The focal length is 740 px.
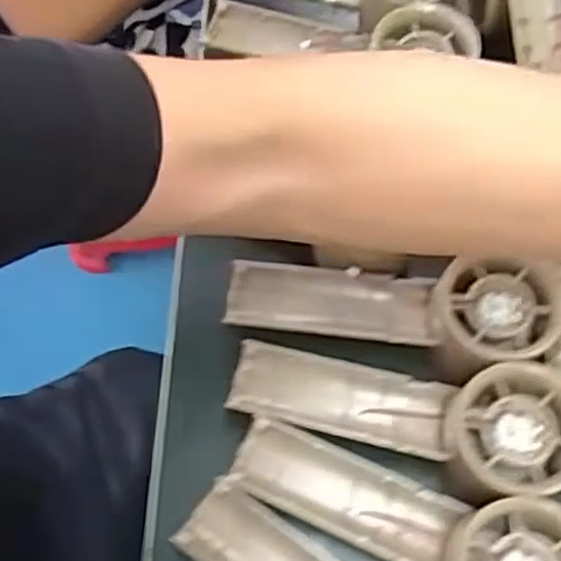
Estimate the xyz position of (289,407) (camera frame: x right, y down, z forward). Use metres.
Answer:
(0.004, 0.061, 0.351)

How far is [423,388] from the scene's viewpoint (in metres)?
0.349

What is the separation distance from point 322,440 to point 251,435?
33 mm

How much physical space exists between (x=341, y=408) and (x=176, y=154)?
163 millimetres

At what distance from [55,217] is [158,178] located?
3.5cm

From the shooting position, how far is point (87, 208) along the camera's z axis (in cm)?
23.5

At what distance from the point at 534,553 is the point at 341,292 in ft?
0.481

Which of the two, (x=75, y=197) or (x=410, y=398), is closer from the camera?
(x=75, y=197)

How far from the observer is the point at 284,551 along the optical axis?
32.5cm

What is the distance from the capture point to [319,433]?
342 millimetres

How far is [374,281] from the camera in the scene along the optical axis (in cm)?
37.2

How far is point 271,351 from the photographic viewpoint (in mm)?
358

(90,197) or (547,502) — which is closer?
(90,197)

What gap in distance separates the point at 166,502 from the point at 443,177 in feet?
0.775

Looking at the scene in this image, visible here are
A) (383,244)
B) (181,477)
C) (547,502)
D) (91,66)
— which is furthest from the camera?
(181,477)

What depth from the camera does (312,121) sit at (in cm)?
24.0

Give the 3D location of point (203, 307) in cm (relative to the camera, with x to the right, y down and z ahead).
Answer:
(-4.1, 1.4, 39.4)

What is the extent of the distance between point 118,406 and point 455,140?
403 millimetres

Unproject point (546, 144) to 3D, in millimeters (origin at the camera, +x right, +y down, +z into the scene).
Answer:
(83, -42, 232)

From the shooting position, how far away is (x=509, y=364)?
329 millimetres

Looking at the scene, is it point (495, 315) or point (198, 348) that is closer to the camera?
point (495, 315)

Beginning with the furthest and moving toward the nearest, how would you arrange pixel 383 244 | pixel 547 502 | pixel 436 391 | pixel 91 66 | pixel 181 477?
pixel 181 477, pixel 436 391, pixel 547 502, pixel 383 244, pixel 91 66

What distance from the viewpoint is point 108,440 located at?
559 millimetres
